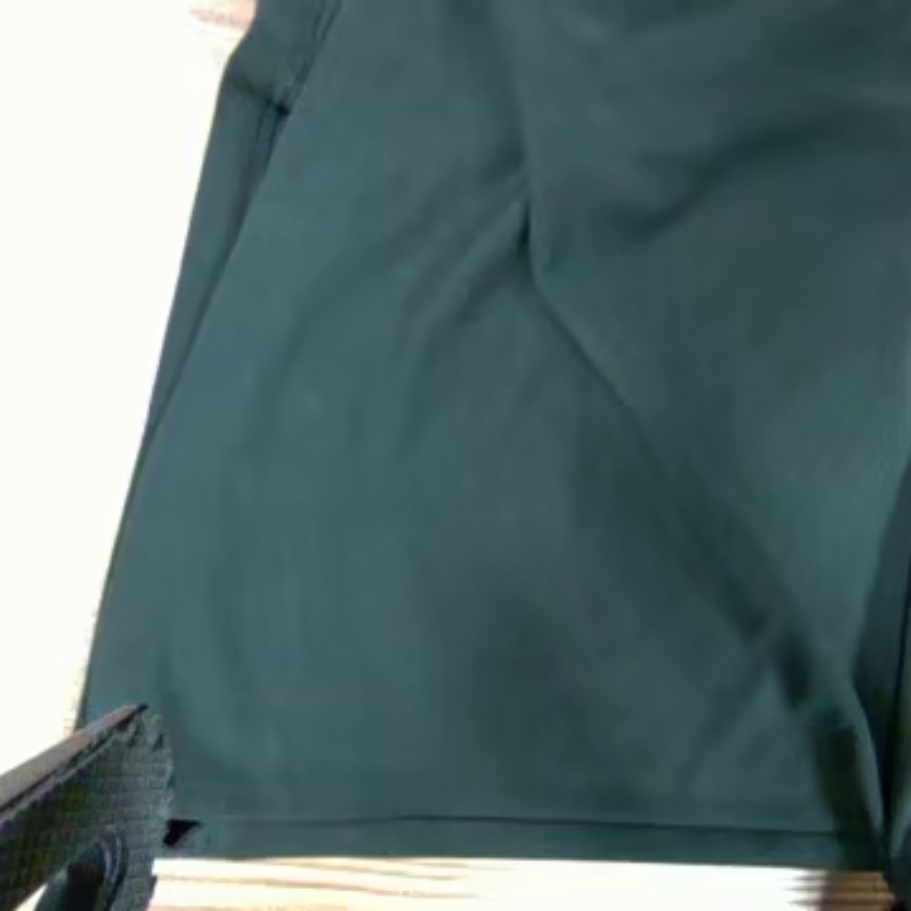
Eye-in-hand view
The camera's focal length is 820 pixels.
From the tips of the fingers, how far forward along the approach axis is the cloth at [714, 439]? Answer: Something like 9.0 inches.
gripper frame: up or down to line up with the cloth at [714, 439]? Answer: You'd move down.
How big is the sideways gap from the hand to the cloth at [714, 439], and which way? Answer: About 2.6 inches right.
